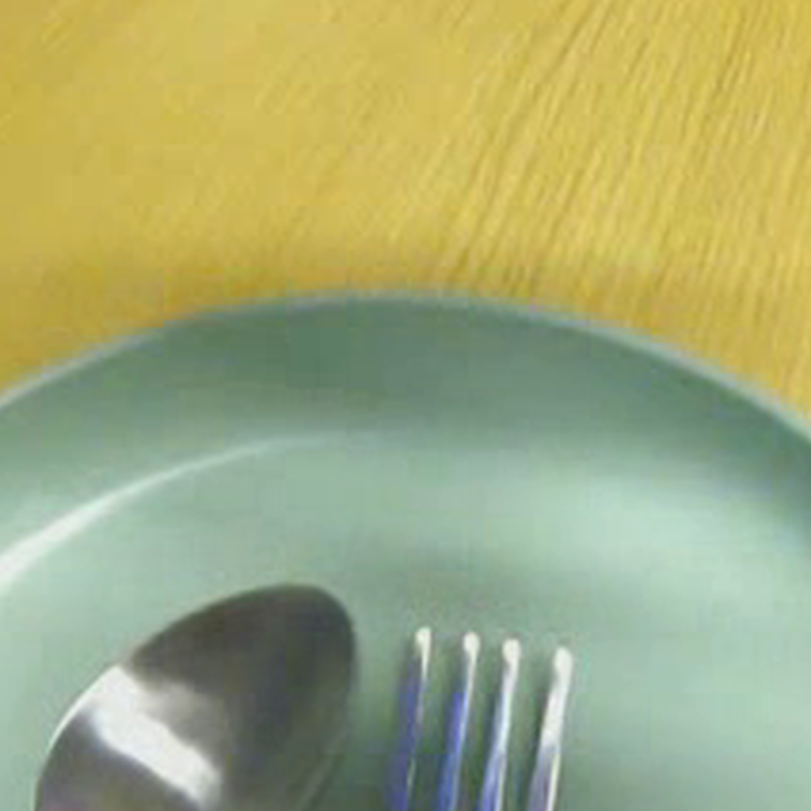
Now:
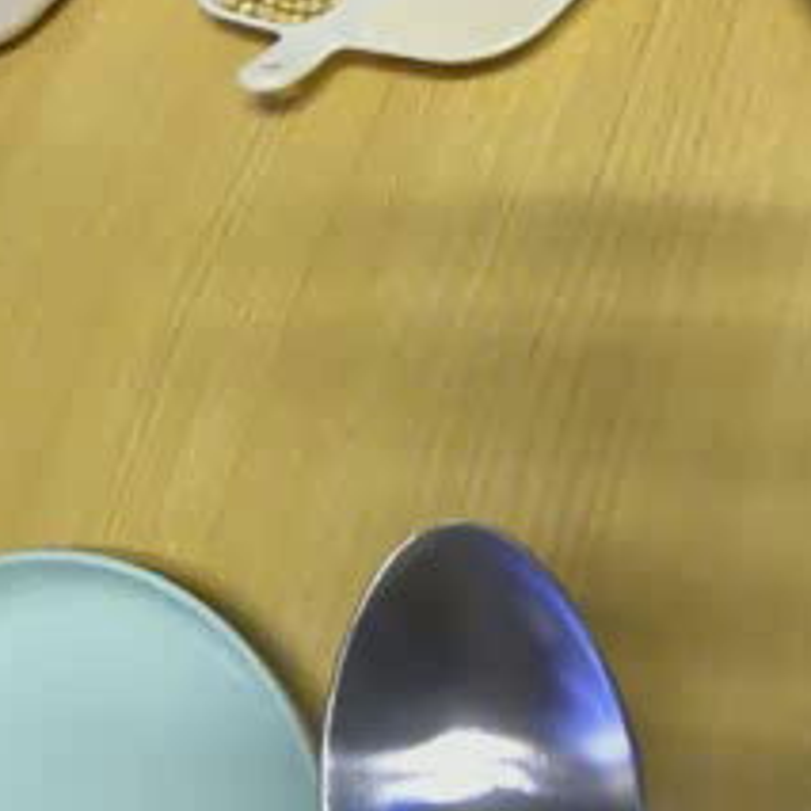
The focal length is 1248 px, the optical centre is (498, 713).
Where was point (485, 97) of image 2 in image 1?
out of view
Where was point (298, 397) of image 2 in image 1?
[750, 205]
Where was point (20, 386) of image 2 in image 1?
[257, 147]
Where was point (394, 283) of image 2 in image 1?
out of view
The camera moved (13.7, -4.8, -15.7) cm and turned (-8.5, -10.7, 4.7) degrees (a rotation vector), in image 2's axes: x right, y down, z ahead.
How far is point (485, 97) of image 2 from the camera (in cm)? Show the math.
Same point in image 1: out of view, so can't triangulate
Estimated depth ≈ 36.4 cm
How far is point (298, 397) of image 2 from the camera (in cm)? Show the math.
Same point in image 1: (750, 205)
Lens distortion: too large to triangulate
Estimated depth ≈ 35.2 cm
